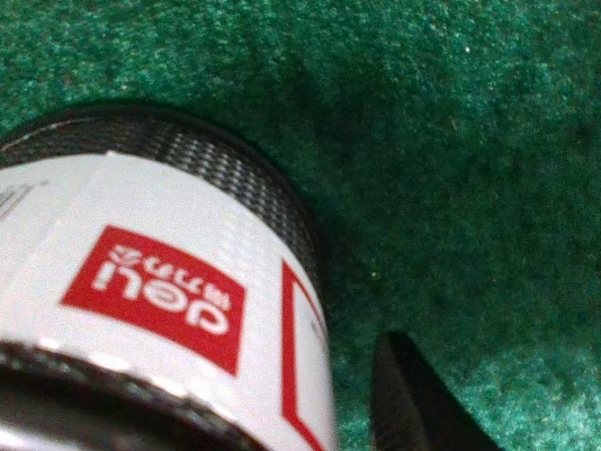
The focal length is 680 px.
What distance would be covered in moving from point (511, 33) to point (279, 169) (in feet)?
0.181

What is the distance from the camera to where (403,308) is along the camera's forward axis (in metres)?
0.163

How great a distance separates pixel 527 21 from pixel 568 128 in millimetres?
25

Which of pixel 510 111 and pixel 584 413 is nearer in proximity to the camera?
pixel 510 111

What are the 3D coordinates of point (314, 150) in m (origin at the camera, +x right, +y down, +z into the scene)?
(0.003, -0.016, 0.148)

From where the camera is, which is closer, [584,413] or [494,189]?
[494,189]

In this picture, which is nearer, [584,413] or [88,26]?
[88,26]

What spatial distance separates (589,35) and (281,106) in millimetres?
64

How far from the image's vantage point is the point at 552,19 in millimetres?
135

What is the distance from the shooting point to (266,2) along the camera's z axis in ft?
0.444

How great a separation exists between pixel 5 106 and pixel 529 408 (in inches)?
5.57

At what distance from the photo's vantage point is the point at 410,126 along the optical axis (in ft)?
0.475

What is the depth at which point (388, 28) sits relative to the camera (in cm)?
13.7

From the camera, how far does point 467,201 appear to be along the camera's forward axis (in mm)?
152

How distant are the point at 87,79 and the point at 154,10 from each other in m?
0.020

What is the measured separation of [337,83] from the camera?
0.464 feet

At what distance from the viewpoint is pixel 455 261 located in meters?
0.158

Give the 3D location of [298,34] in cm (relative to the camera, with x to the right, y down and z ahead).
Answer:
(0.0, -3.9, 13.8)

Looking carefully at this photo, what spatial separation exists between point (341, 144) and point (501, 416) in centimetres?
8.3

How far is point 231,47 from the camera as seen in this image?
139 millimetres

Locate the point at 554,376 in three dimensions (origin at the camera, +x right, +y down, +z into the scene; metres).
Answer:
(0.063, 0.037, 0.170)
